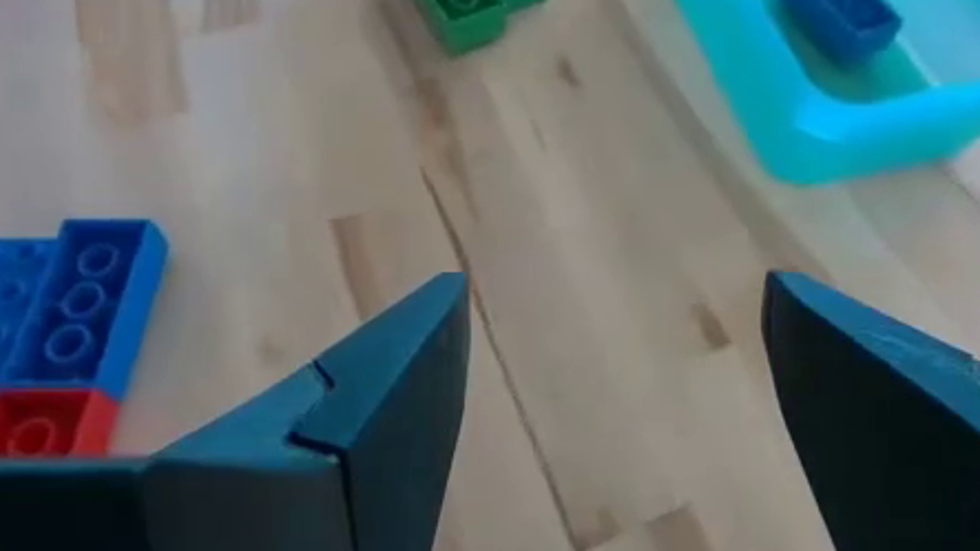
**Question:** For someone standing across from the camera and looking straight back at it, is the green block at (x=461, y=3) to the left or right of the shorter red block at (x=43, y=423)?
**Answer:** Left

**Question:** If this photo were printed on thin paper and viewed from the front, which side would the shorter red block at (x=43, y=423) be on, left or right?
**Answer:** Left

**Question:** Should a stitched panorama frame go on the left or right edge to reveal more space on the side of the gripper opposite the green block at (x=461, y=3)?
**Answer:** Right

